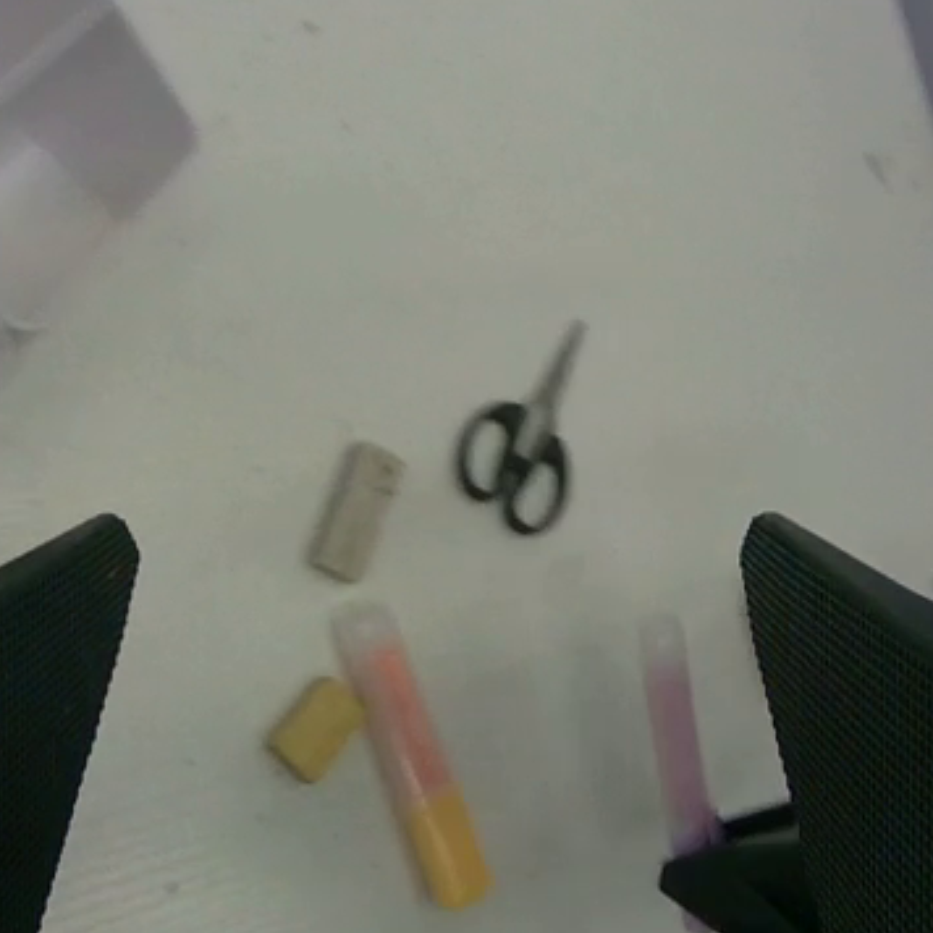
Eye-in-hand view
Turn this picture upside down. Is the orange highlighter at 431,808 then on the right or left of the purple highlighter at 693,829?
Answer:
Right
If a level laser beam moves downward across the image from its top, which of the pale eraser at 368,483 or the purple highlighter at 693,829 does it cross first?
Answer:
The pale eraser
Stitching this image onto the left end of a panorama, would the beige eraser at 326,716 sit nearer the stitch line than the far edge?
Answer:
No
